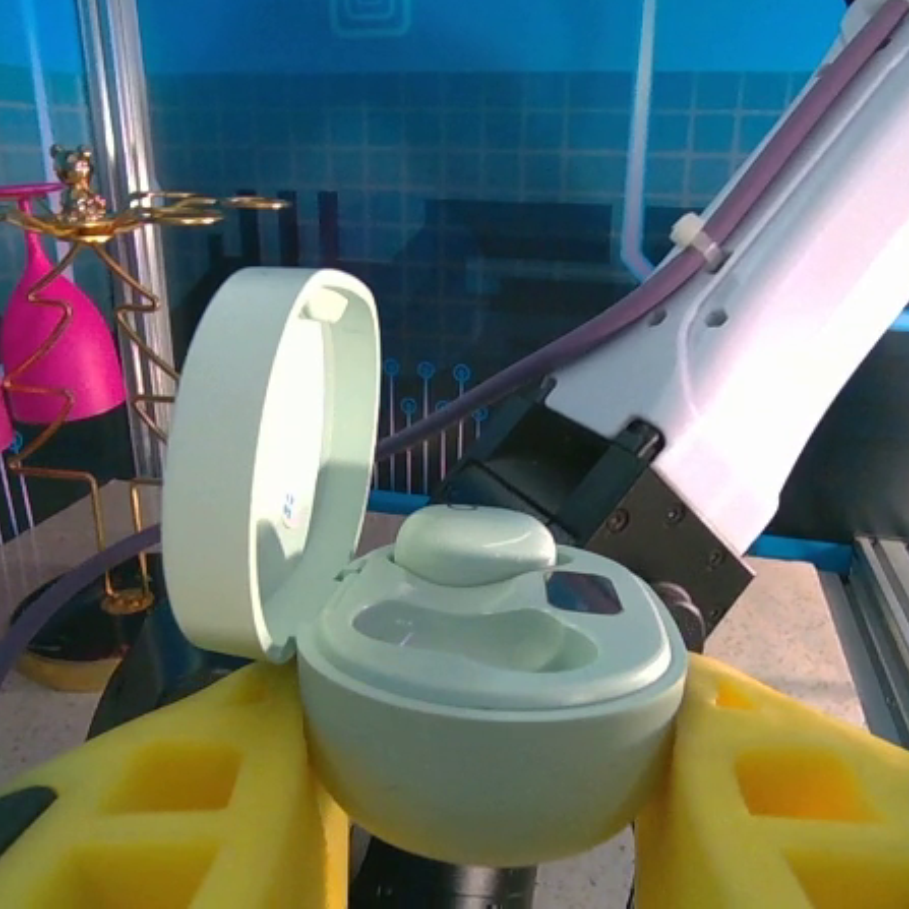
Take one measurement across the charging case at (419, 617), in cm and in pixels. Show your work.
Real size ≈ 5.6 cm
Endpoints: (185, 369), (619, 829)
Size in the image = √((619 - 185)² + (829 - 369)²) = 632 px
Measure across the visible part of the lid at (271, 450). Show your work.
Real size ≈ 3.7 cm
Endpoints: (242, 656), (297, 270)
Size in the image = √((297 - 242)² + (656 - 270)²) = 390 px
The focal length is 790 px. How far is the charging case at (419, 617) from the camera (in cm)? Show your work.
Depth = focal length × real size / size in the image = 790 × 5.6 / 632 = 7.0 cm
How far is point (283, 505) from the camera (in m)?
0.095
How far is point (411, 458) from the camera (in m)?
0.827
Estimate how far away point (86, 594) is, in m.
0.584
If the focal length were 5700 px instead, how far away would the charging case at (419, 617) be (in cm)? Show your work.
Depth = focal length × real size / size in the image = 5700 × 5.6 / 632 = 50.5 cm
